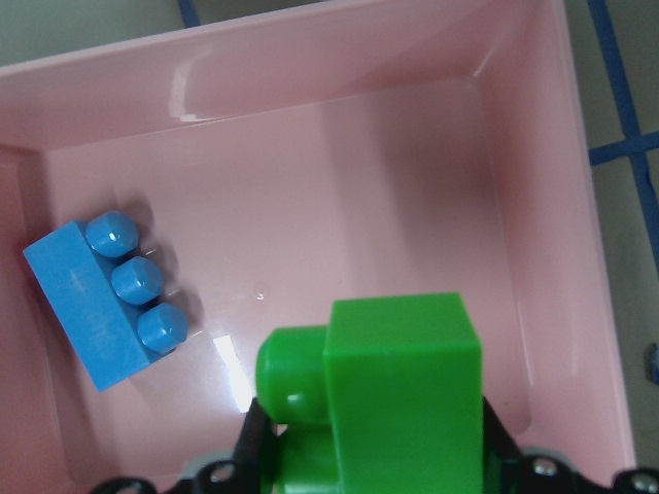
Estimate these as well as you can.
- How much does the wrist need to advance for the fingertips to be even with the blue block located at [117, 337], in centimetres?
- Close to 10.3 cm.
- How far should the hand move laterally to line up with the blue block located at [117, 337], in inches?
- Roughly 5.2 in to the left for the blue block located at [117, 337].
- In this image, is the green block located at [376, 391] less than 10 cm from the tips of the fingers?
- Yes.
